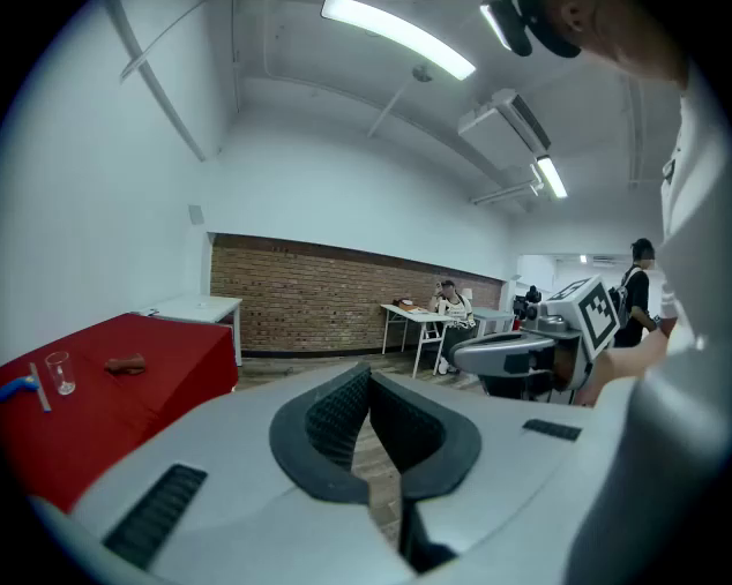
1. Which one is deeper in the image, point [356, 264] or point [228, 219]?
point [356, 264]
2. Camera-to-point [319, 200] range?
5.9 feet
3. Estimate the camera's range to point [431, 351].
7.5 feet
